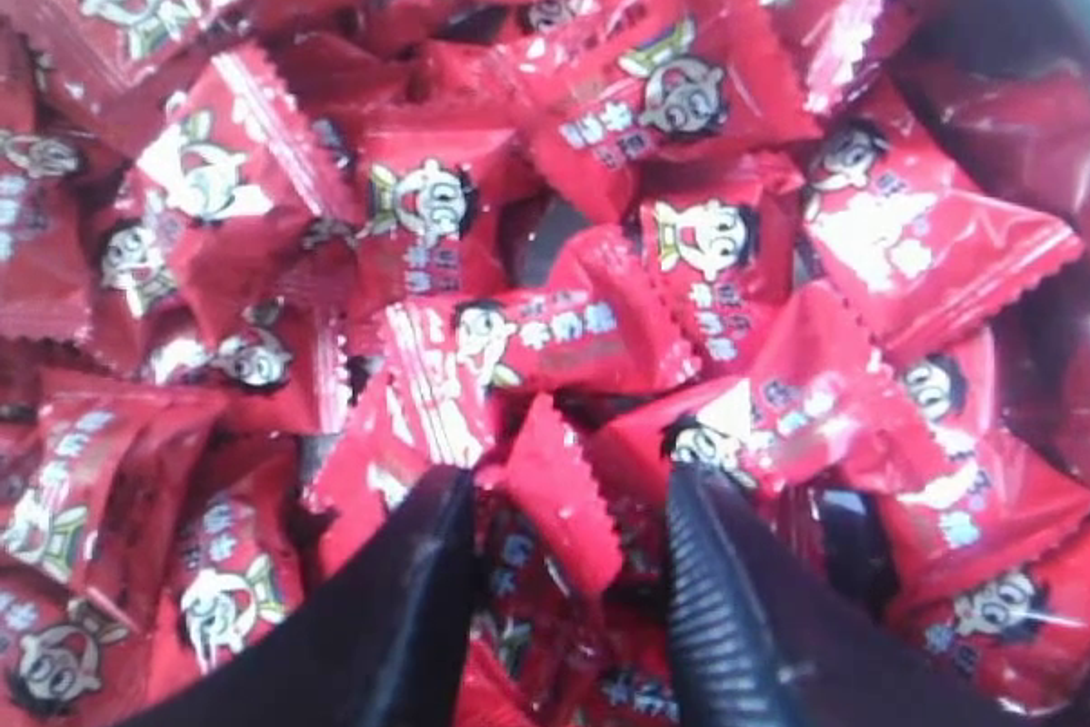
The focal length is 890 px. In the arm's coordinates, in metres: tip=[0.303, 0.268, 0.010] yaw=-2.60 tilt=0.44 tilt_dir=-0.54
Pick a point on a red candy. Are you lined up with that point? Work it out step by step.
Red candy: at (926, 255)
Going straight down, the gripper lands at: (571, 526)
Gap right in the image ≈ 0.047 m
Gap up in the image ≈ 0.037 m
Image right, in the arm's axes = (cos(yaw), sin(yaw)) = (cos(-2.60), sin(-2.60)) = (-0.857, -0.516)
Image up, in the arm's axes = (-sin(yaw), cos(yaw)) = (0.516, -0.857)
Move = gap right * image right + gap up * image up = 0.047 * (-0.857, -0.516) + 0.037 * (0.516, -0.857) = (-0.021, -0.056) m
Target = tip + move = (0.303, 0.268) + (-0.021, -0.056) = (0.282, 0.212) m
Length of the move = sqrt((-0.021)^2 + (-0.056)^2) = 0.060 m
Lined up (within 0.02 m)? 0.060 >= 0.02, so no
